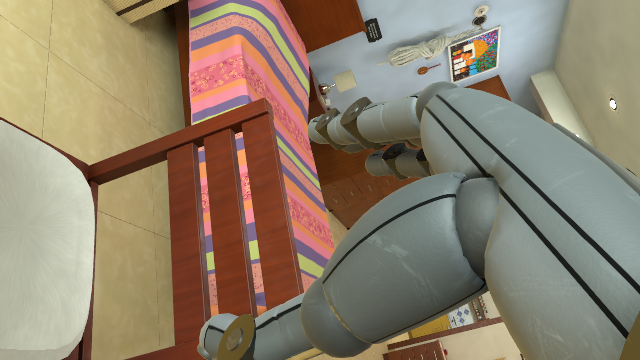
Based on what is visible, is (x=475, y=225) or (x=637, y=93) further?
(x=637, y=93)

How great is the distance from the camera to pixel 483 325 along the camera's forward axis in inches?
246.59

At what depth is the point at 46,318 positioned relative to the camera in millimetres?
712

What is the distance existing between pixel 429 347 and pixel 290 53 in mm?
4492

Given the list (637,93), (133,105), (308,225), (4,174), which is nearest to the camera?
(4,174)

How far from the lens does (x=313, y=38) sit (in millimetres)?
3574

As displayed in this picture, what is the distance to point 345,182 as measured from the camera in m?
4.970

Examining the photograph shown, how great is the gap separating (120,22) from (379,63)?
2.352 m

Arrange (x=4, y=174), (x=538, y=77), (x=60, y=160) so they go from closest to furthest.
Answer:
(x=4, y=174)
(x=60, y=160)
(x=538, y=77)

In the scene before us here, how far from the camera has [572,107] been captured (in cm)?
463.2

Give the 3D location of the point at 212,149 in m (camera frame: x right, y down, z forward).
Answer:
(-0.222, -0.063, 0.921)

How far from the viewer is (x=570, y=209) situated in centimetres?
6.6

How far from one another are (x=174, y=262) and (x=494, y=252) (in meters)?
0.840

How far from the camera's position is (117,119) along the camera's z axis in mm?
2024

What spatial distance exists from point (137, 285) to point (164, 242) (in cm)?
30.4

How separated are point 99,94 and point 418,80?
3.323 m

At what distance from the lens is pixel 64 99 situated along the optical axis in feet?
5.696

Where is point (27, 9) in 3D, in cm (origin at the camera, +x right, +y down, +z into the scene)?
(-111.9, -65.2, 170.2)

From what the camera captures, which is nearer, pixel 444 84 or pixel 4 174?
pixel 444 84

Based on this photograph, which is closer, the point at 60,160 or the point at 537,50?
the point at 60,160

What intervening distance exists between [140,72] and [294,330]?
2512 millimetres

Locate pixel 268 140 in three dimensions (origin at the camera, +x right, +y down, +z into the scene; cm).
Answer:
(-10.2, -7.8, 88.3)

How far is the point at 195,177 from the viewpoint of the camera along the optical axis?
2.981 feet
